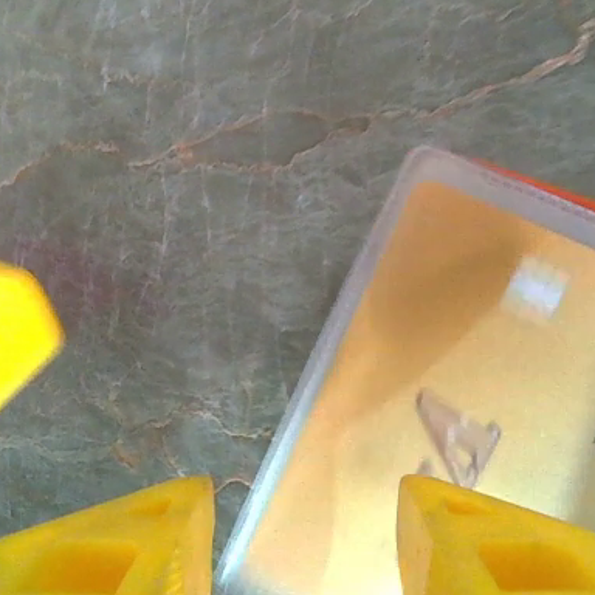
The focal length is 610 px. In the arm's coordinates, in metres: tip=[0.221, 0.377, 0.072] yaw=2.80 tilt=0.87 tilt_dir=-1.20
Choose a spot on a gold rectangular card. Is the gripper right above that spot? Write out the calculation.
Gold rectangular card: pixel (501, 377)
Where the gripper would land: (411, 476)
Offset right in the image ~ 0.020 m
Offset up in the image ~ 0.020 m
Image right, in the arm's axes = (cos(yaw), sin(yaw)) = (cos(2.80), sin(2.80)) = (-0.942, 0.335)
Image up, in the arm's axes = (-sin(yaw), cos(yaw)) = (-0.335, -0.942)
Move = offset right * image right + offset up * image up = 0.020 * (-0.942, 0.335) + 0.020 * (-0.335, -0.942) = (-0.026, -0.012) m
Target = tip + move = (0.221, 0.377) + (-0.026, -0.012) = (0.195, 0.365) m
Distance to move = sqrt((-0.026)**2 + (-0.012)**2) = 0.029 m
Lined up (within 0.02 m)? 0.029 >= 0.02, so no
